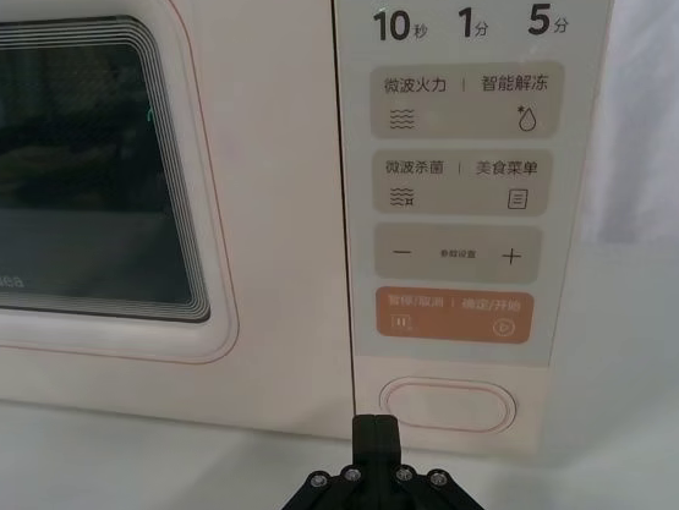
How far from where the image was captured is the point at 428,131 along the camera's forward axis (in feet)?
0.511

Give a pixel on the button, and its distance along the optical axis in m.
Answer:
[447,405], 0.205 m

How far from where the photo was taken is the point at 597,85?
0.461 feet

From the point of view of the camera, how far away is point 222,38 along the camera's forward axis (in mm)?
157

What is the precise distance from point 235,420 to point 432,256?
0.133 metres

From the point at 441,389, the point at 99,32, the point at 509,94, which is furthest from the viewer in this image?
the point at 441,389

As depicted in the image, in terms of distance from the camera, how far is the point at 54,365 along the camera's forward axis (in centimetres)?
24.4

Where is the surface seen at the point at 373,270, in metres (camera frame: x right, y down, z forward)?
(0.013, 0.006, 0.182)

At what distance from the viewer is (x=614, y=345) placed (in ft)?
0.980

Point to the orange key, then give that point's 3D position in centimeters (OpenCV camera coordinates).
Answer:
(454, 314), at (4.4, 2.3, 18.4)

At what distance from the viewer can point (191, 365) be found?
8.87 inches

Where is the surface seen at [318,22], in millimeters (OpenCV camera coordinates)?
(-6, -71, 149)

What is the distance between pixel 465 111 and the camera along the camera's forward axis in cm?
15.1

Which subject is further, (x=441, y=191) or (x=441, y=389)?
(x=441, y=389)

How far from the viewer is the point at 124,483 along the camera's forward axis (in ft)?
0.742

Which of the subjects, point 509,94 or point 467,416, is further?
point 467,416

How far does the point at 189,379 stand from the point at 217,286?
0.057 metres

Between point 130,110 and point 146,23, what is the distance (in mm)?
33

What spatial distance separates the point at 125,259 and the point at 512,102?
0.169 m
